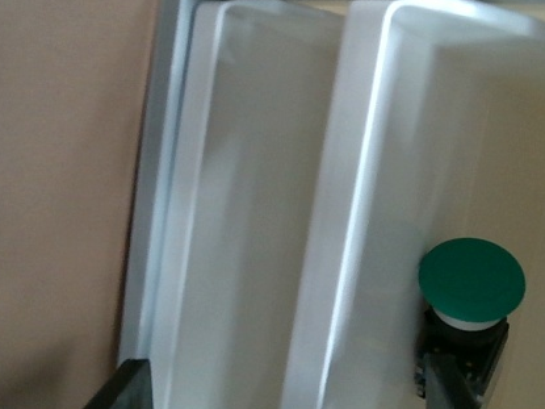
**What's the sideways direction that gets the gripper clear of the lowest tray fronts seen at (255, 188)?
(A) right
(B) left**
(A) right

**With the green-capped button seen at (473, 282) fixed, is moving the gripper to the right what it would take to align them?
(A) Yes
(B) No**
(A) Yes

**Relative to the photo, should the green-capped button seen at (473, 282) be pushed down or up so it arrives at the lowest tray fronts seen at (255, 188)?
(A) up
(B) down**
(A) up

